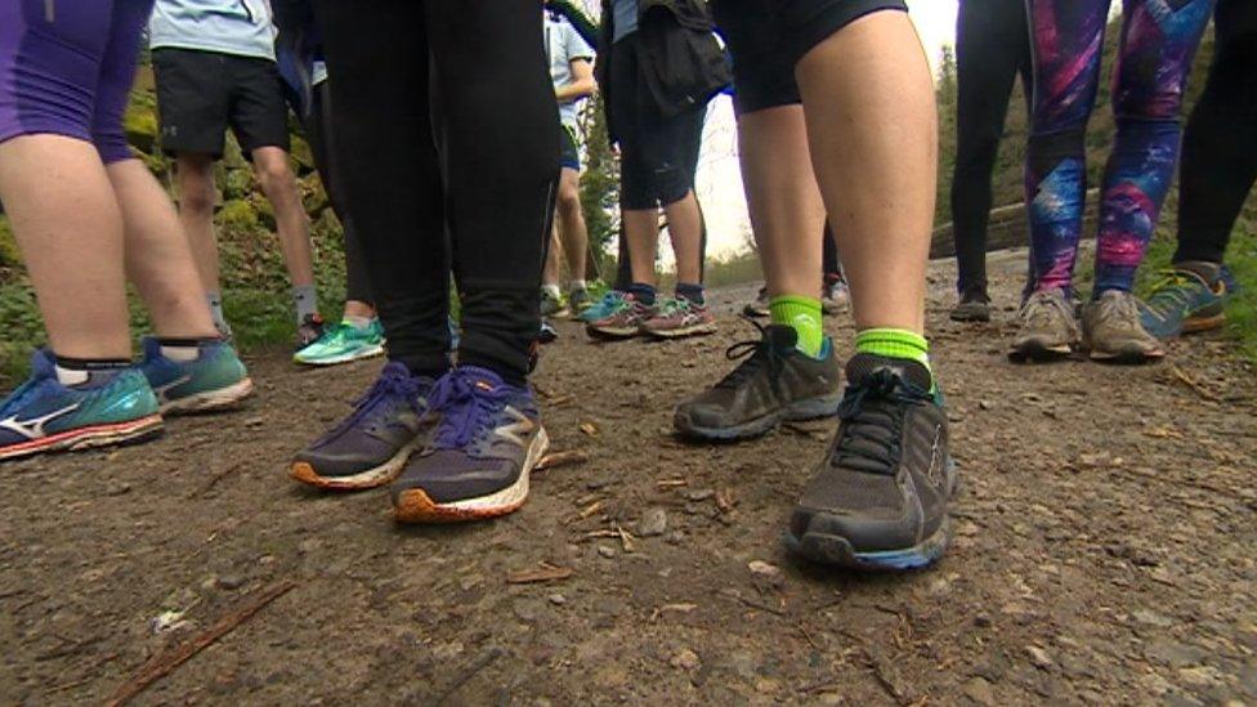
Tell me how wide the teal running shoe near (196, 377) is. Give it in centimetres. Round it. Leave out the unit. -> 9
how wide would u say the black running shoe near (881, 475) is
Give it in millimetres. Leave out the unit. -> 96
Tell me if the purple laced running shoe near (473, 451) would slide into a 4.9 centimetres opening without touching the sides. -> No
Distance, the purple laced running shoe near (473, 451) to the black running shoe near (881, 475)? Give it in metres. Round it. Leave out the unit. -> 0.31
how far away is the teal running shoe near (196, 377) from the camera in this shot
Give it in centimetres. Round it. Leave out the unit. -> 125
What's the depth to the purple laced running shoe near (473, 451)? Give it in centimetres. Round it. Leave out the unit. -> 76
